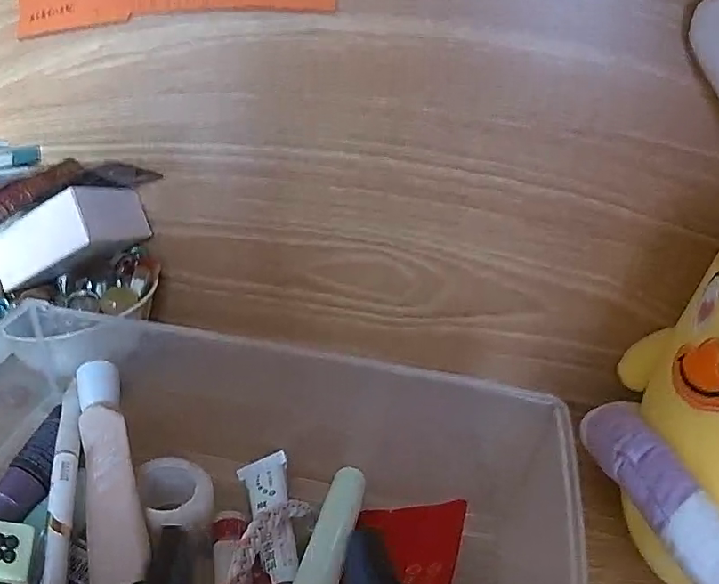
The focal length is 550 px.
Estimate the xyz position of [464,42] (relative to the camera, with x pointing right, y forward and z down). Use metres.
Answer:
(0.056, 0.258, -0.128)

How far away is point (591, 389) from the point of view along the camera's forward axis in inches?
12.70

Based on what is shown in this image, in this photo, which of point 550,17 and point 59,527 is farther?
point 550,17

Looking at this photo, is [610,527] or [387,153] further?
[387,153]

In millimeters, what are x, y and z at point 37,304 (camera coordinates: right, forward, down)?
(-156, 238, 1)

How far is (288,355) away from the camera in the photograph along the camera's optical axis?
22.3 centimetres

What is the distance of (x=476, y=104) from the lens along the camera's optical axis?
10.65 inches

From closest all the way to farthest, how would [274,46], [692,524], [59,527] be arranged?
[692,524], [59,527], [274,46]

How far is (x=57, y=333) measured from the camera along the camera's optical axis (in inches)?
9.61

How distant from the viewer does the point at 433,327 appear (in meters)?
0.329

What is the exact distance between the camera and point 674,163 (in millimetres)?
257

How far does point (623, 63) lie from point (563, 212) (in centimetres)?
9.0

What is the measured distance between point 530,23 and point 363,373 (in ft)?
0.633

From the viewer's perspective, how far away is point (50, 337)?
247 mm

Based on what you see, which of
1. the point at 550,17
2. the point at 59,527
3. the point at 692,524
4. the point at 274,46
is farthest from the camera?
the point at 274,46

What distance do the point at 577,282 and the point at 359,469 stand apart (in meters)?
0.164

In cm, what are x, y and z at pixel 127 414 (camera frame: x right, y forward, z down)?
(-11.8, 25.8, 6.0)

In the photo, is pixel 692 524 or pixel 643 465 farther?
pixel 643 465

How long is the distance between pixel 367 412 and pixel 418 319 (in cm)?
11.2

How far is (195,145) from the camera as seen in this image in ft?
1.014

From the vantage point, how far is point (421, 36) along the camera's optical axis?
260 millimetres

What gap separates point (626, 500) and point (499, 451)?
6.9cm

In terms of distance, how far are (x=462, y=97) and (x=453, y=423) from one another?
0.163 meters
